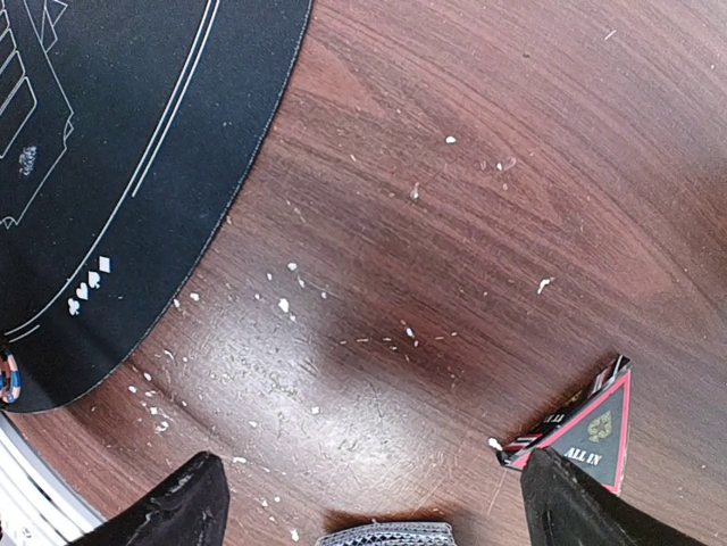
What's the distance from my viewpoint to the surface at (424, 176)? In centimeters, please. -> 14.2cm
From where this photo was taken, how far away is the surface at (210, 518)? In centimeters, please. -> 8.0cm
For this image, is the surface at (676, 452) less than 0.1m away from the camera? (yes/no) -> no
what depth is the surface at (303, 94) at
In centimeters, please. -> 14.4cm
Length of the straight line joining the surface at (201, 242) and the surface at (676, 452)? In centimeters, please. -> 24.7cm
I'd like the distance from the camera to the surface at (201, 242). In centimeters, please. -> 14.8cm
